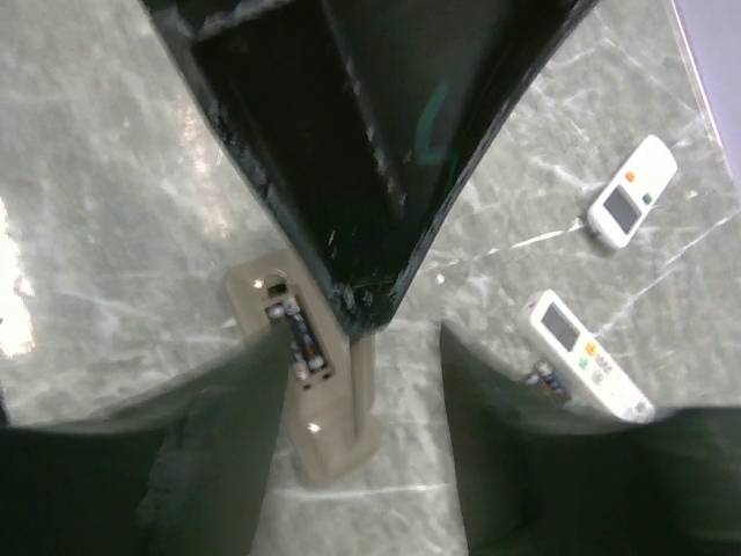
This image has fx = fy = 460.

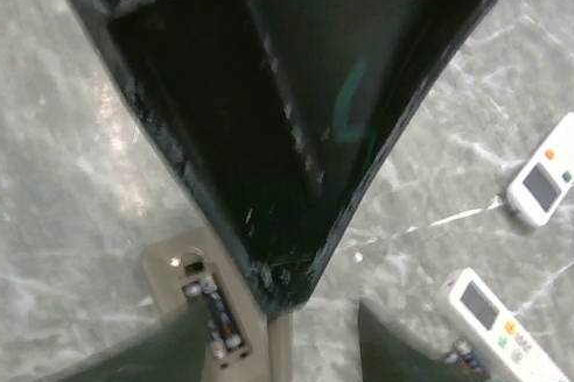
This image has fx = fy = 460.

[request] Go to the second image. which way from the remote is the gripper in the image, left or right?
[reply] left
